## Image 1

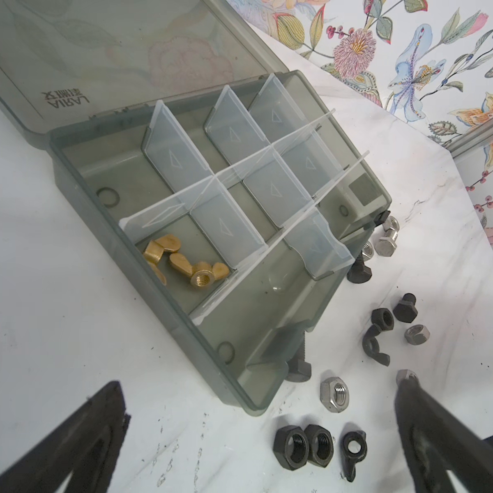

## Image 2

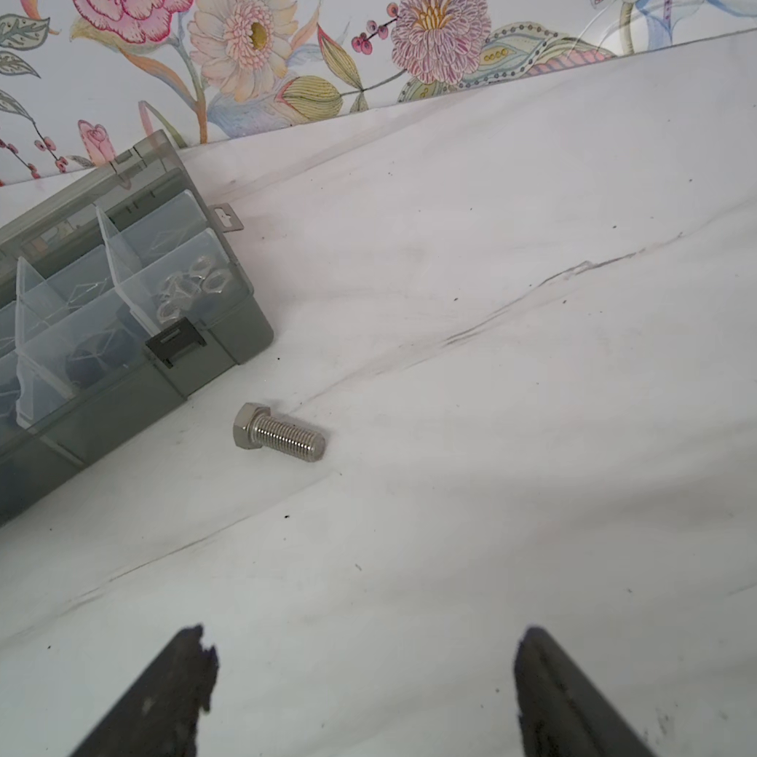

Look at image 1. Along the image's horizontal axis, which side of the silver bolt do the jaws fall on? left
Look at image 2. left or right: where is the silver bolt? left
